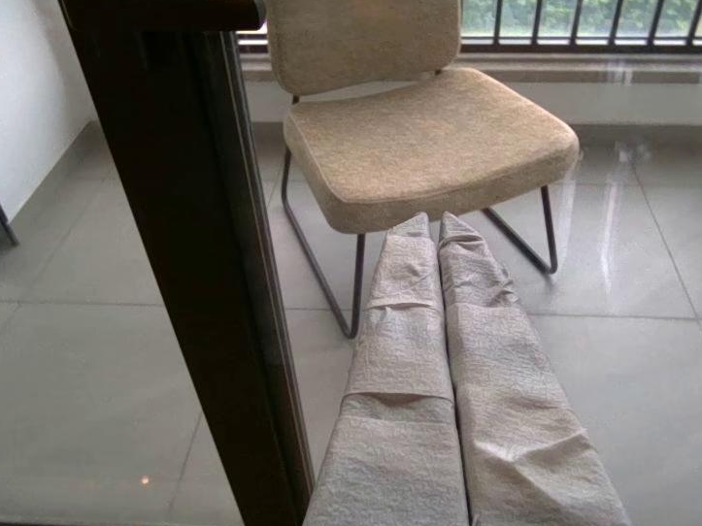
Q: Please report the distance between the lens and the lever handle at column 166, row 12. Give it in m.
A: 0.354 m
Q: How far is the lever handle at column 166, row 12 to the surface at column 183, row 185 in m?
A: 0.167 m
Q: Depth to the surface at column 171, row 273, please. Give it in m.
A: 0.562 m
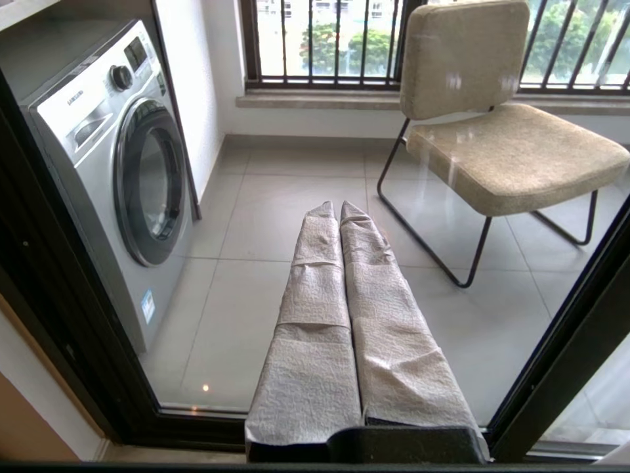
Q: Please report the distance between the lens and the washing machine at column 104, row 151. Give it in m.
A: 0.938 m
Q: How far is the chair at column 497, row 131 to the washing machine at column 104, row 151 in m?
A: 1.299 m
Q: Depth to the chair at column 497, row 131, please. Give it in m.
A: 1.559 m
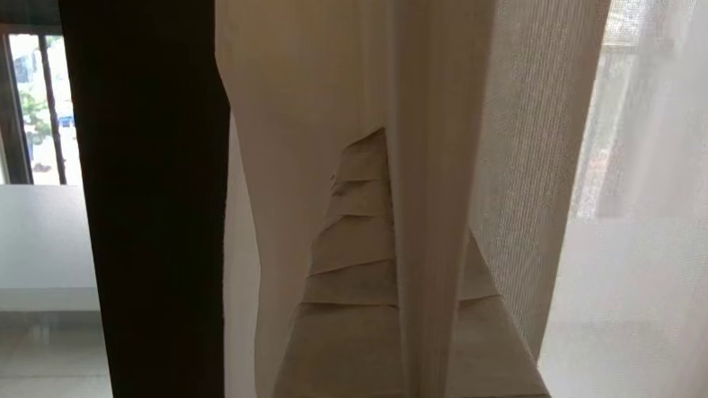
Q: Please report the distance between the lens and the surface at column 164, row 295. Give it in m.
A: 0.308 m
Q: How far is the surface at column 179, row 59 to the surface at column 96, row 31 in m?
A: 0.038 m
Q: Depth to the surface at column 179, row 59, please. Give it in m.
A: 0.261 m
